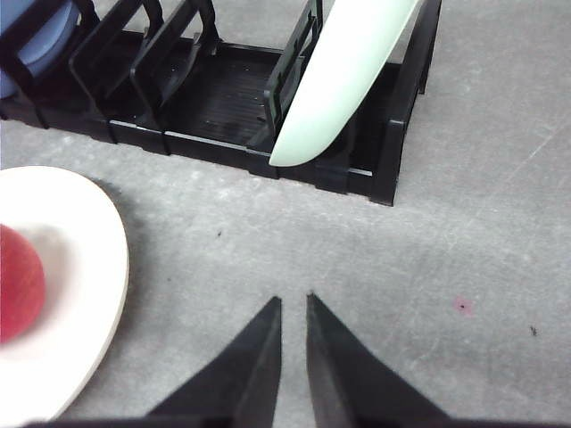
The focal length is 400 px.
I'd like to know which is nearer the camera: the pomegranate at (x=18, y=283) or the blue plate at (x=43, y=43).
The pomegranate.
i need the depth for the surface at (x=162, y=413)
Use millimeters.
68 millimeters.
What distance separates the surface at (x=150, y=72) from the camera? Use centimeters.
26.6 centimeters.
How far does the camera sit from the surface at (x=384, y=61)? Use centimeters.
16.7 centimeters.
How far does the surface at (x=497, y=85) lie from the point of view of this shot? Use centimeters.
30.7 centimeters.
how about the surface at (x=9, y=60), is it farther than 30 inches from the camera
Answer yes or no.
No.
